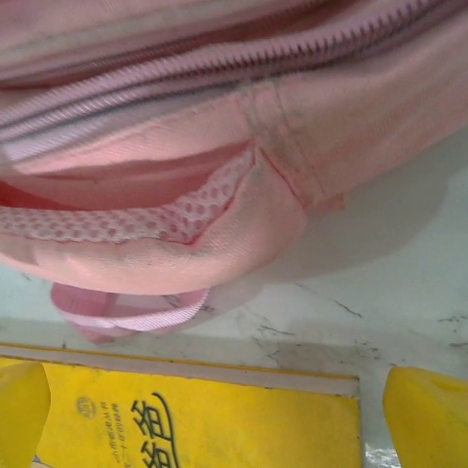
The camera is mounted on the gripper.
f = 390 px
Along the horizontal axis, is the gripper to the left of the large yellow book at [124, 411]?
A) Yes
B) No
B

If the robot picked up the backpack at [250, 140], would it need to carry it left or right to reach the large yellow book at [124, 411]?
A) left
B) right
A

When the backpack at [250, 140] is moved over to the large yellow book at [124, 411], does it end up farther from the camera or closer to it?
A) closer
B) farther
B

